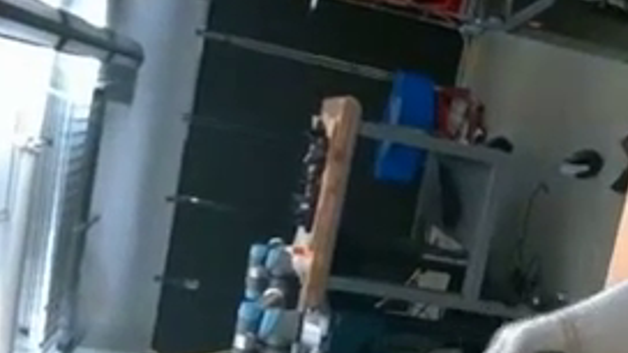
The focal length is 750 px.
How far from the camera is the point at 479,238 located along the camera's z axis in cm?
313.1

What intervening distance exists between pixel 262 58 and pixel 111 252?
1629mm

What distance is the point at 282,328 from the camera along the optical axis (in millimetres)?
2961

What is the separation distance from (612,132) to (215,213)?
9.719 feet

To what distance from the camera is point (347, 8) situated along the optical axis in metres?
5.029

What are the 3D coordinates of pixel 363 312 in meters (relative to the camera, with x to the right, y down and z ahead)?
(0.201, 0.547, 2.967)

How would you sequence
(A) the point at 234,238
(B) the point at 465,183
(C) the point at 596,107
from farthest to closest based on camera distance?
1. (A) the point at 234,238
2. (B) the point at 465,183
3. (C) the point at 596,107

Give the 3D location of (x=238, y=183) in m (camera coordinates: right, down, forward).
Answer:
(-0.476, 0.056, 5.084)

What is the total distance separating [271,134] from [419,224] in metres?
1.397

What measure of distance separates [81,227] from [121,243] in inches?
10.79

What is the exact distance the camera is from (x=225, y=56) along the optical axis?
201.17 inches

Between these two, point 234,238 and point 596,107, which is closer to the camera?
point 596,107

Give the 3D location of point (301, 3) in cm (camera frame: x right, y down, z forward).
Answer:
(-6.2, -111.6, 505.8)

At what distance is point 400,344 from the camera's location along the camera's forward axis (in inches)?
113.45

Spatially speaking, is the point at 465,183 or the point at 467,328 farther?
the point at 465,183

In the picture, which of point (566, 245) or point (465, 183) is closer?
point (566, 245)

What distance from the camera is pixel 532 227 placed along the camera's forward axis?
3413mm

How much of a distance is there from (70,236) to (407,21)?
103.96 inches

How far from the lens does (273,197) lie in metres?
5.058

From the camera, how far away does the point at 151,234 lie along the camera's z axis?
16.988 feet

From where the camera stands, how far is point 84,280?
205.69 inches

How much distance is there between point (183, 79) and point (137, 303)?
1.522 metres

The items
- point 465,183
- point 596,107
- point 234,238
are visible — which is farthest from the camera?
point 234,238
